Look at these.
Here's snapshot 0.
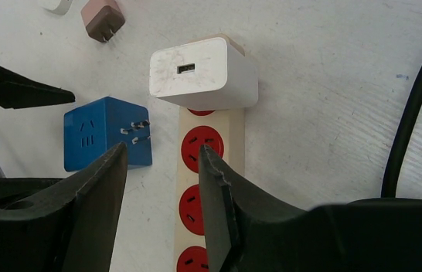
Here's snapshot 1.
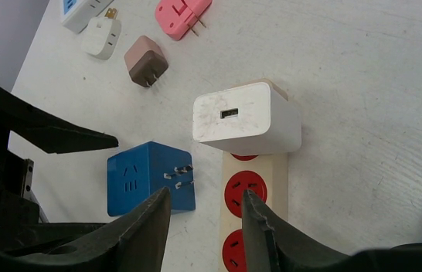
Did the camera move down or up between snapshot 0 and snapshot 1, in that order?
up

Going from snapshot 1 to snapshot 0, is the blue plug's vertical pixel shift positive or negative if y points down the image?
negative

